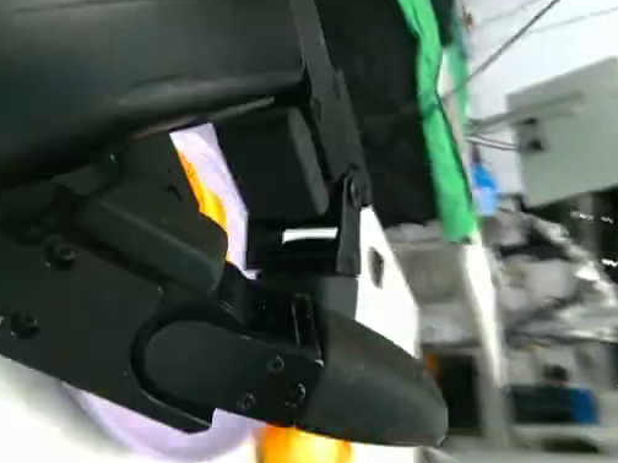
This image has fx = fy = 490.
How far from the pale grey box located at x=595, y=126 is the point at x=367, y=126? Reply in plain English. roughly 97 cm
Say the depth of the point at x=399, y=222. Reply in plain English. The depth is 100 cm.
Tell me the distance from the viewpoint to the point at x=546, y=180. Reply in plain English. Approximately 144 cm.
